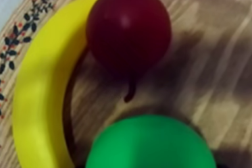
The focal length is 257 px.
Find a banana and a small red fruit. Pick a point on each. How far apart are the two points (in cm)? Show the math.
Banana: pixel (37, 98), depth ≈ 13.1 cm
Small red fruit: pixel (128, 33), depth ≈ 12.0 cm
Difference in the image plane ≈ 6.1 cm
Depth difference = 13.1 - 12.0 = 1.1 cm
Distance = √(difference in the image plane² + depth difference²) = √(6.1² + 1.1²) = 6.2 cm
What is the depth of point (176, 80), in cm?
15.5
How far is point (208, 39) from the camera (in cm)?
15.2
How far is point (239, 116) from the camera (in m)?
0.149
